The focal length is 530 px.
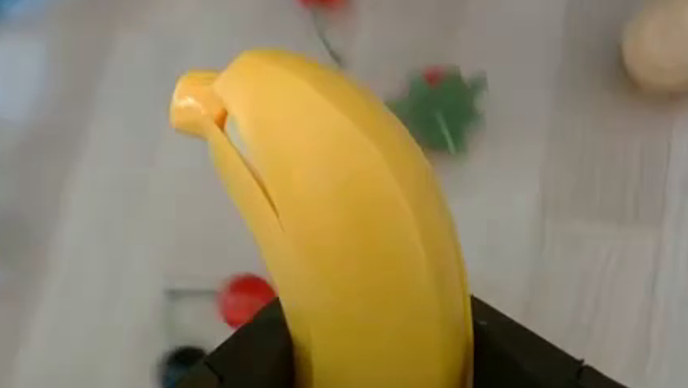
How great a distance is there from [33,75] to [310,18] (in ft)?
0.550

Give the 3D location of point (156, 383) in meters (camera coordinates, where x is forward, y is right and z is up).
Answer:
(0.232, -0.087, -0.088)

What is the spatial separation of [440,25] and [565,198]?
0.327ft

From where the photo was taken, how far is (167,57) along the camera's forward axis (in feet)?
0.931

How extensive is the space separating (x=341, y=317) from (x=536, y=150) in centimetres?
18.2

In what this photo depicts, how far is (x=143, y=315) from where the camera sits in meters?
0.243

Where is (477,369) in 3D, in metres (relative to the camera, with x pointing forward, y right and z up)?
(0.081, 0.021, -0.027)

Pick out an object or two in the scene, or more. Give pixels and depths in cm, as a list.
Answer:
- yellow banana (346,260): 7.2 cm

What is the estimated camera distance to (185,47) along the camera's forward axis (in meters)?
0.283

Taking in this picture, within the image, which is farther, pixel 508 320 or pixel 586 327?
pixel 586 327

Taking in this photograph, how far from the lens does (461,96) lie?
0.215 m

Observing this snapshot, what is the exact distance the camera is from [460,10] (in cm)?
25.8

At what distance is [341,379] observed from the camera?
7.3 centimetres

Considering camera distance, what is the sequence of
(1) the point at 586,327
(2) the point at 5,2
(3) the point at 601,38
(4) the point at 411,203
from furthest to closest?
(2) the point at 5,2 → (3) the point at 601,38 → (1) the point at 586,327 → (4) the point at 411,203

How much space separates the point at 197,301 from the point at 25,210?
0.117 m

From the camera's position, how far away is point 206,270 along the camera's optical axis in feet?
0.801

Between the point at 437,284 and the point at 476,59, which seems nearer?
the point at 437,284

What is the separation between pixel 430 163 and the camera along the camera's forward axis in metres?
0.238
